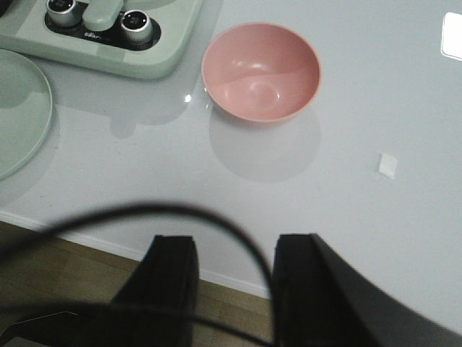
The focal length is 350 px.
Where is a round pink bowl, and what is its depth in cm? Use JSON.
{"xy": [262, 70], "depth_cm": 44.9}
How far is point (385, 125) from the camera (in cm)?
43.9
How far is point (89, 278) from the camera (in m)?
1.11
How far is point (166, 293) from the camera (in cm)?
8.4
